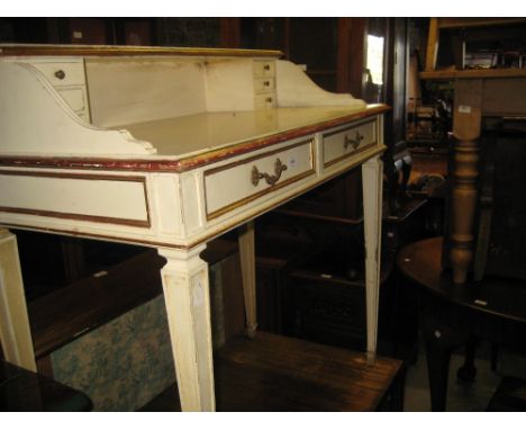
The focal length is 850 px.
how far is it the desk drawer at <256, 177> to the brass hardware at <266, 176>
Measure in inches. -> 1.9 in.
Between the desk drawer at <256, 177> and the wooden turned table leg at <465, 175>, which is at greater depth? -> The wooden turned table leg.
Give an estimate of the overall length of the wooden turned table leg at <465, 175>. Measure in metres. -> 0.584 m.
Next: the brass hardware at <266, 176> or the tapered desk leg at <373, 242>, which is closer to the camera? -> The brass hardware.
